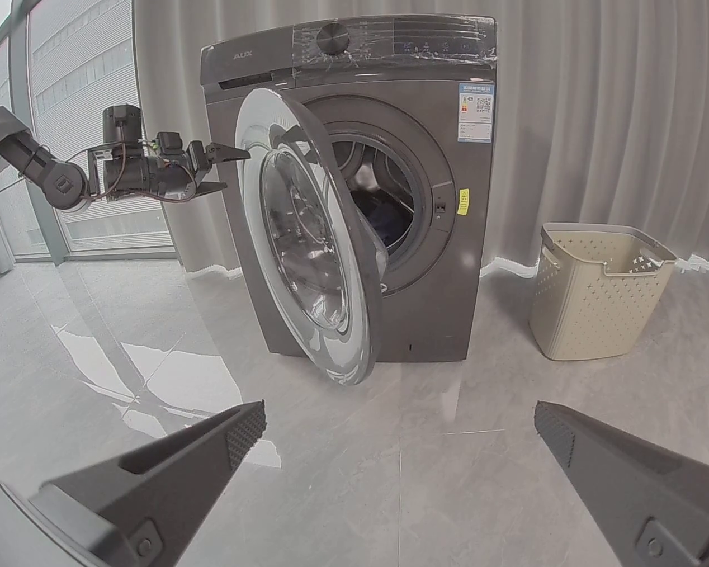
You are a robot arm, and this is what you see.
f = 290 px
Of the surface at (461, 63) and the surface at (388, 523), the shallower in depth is the surface at (461, 63).
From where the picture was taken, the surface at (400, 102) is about 46.5 centimeters away.
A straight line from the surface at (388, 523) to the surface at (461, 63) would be 86.4 centimeters long.
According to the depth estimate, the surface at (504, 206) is 109.7 centimeters from the camera.
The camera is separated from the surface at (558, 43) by 66.9 centimeters.
